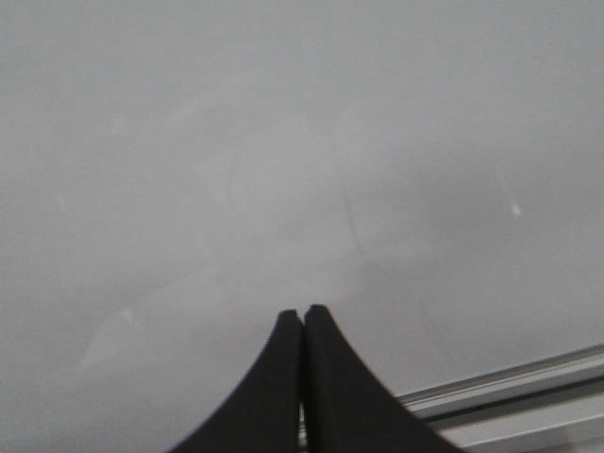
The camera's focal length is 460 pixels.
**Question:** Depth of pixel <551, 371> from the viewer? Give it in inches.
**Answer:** 9.9 inches

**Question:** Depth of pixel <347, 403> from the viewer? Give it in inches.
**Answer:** 2.9 inches

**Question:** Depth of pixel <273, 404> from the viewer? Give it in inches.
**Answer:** 2.9 inches

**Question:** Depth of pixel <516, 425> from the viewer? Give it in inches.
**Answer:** 11.2 inches

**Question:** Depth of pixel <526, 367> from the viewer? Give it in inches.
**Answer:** 10.0 inches

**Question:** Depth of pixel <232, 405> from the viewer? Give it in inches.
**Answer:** 2.9 inches

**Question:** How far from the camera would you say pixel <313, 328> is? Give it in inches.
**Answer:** 3.9 inches

